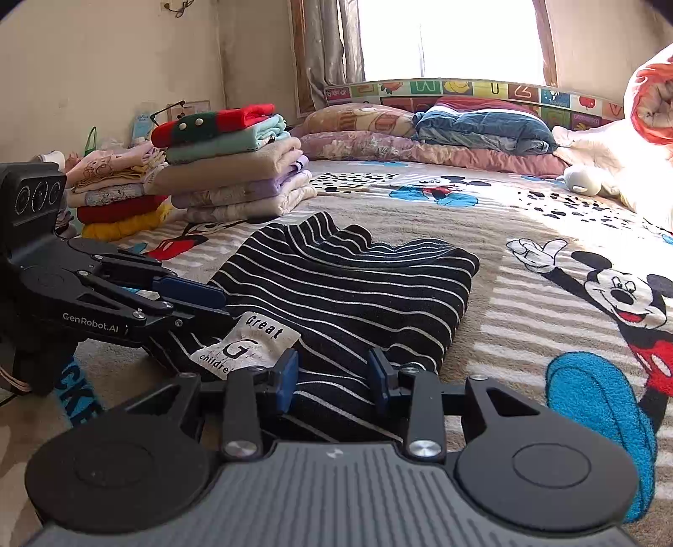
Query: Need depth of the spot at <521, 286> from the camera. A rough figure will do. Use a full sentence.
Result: The spot at <521, 286> has a depth from the camera of 10 inches.
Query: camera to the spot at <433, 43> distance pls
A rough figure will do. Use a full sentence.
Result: The estimated depth of the spot at <433, 43> from the camera is 49 inches.
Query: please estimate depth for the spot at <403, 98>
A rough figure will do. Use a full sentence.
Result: The camera sees the spot at <403, 98> at a depth of 57 inches.
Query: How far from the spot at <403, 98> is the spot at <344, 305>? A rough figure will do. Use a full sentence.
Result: The estimated distance from the spot at <403, 98> to the spot at <344, 305> is 65 inches.
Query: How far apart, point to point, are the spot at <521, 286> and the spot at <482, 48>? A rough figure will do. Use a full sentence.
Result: The direct distance between the spot at <521, 286> and the spot at <482, 48> works out to 63 inches.
